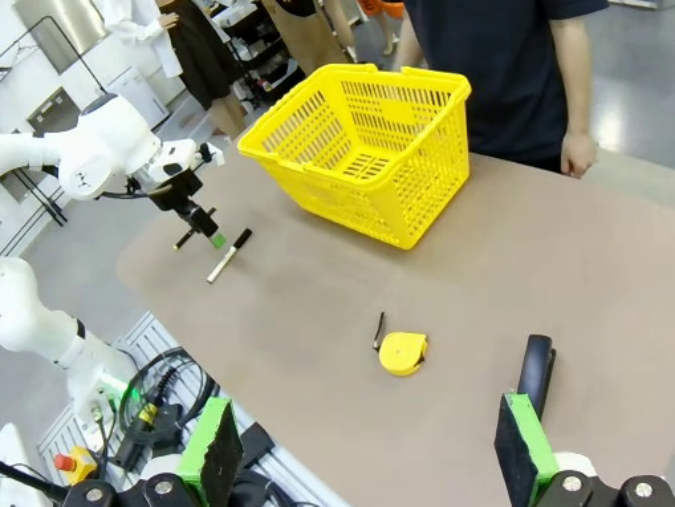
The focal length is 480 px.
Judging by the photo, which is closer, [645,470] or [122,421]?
[645,470]

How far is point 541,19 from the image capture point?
2.581 feet

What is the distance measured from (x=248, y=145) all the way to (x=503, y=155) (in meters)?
0.54

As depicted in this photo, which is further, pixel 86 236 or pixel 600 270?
pixel 86 236

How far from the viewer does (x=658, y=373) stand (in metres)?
0.48

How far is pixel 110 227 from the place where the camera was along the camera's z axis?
10.854 ft

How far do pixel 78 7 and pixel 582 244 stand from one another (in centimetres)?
449.7

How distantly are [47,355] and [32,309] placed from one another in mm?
120

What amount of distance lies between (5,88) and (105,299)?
2340 mm

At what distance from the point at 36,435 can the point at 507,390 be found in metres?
2.75

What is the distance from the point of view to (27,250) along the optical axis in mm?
3875

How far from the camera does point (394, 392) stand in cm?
62.0

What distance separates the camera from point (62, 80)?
3.67 m

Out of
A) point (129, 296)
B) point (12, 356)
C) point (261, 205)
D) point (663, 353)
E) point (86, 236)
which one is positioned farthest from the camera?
point (86, 236)

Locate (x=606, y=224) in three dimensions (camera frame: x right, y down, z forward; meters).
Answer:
(0.397, -0.043, 0.635)

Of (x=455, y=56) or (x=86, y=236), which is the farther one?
(x=86, y=236)

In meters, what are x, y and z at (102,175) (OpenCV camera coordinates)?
(-0.375, -0.123, 0.699)

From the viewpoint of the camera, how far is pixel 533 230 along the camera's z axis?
688 millimetres

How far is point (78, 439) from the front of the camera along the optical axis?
997mm

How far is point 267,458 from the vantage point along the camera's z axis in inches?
31.14

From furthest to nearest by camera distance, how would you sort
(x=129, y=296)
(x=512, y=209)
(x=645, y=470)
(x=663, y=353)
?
(x=129, y=296), (x=512, y=209), (x=663, y=353), (x=645, y=470)

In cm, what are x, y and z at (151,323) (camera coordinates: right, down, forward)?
(-47.6, 17.7, 116.3)

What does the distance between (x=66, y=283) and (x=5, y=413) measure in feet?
3.40
